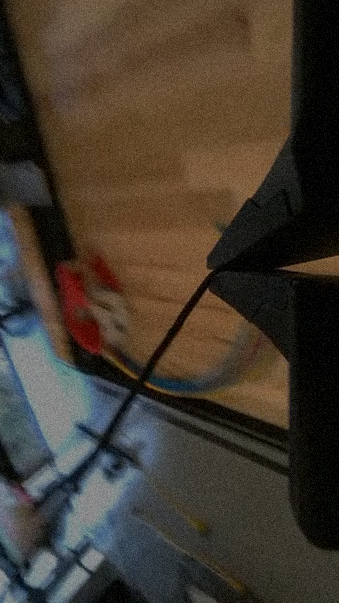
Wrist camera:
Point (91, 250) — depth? Roughly 0.49 meters
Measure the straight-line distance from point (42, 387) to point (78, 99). Roughly 3.19 meters
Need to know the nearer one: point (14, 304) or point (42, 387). Point (14, 304)
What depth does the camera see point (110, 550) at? Roughly 3.79 meters
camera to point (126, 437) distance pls Roughly 2.52 meters
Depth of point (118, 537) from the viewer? Roughly 3.54 meters
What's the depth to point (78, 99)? Roughly 0.39 meters
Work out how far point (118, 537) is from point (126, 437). Roughly 1.82 meters
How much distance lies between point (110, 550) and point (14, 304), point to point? Roughly 3.22 meters
